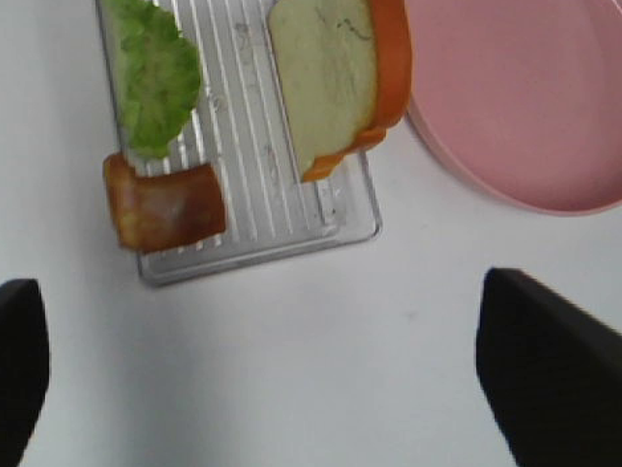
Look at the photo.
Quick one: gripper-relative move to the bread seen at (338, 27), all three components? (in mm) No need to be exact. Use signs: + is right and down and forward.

+42, -14, +216

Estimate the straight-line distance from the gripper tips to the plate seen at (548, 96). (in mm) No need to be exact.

391

